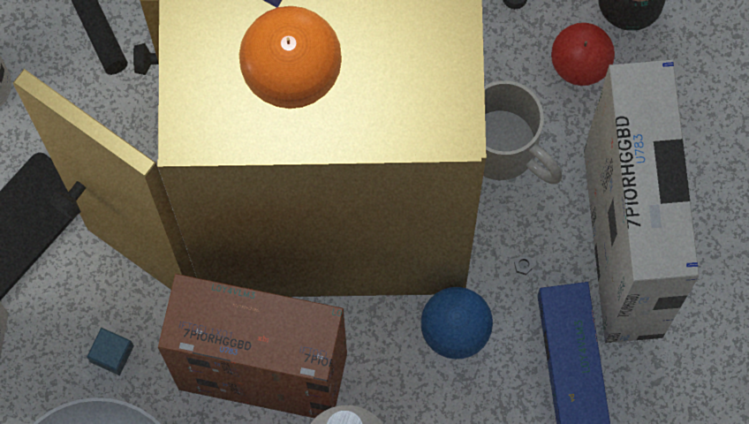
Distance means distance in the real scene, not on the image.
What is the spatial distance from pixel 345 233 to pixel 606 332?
33.6cm

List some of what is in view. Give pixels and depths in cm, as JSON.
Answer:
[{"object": "mug", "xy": [515, 133], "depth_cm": 234.3}, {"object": "cube", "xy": [110, 351], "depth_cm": 226.8}]

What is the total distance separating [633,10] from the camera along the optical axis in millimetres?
2305

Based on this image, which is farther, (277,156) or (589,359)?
(589,359)

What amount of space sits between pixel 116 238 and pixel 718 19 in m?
0.618

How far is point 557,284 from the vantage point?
231.3cm

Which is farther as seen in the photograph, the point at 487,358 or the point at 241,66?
the point at 487,358

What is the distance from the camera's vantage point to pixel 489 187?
2335 millimetres

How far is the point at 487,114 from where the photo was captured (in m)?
2.348

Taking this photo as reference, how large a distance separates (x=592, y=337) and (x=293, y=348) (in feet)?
1.066

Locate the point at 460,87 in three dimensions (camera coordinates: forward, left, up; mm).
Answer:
(1852, -65, 93)

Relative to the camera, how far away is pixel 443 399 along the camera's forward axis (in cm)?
228.7

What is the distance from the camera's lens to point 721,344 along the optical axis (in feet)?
7.542

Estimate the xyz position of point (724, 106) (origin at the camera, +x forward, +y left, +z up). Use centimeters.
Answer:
(235.3, -33.4, 10.1)

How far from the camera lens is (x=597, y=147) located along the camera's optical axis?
2220 millimetres

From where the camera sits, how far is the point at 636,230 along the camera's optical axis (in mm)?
2040

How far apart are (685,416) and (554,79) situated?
34.5 centimetres

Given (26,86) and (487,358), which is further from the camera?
(487,358)
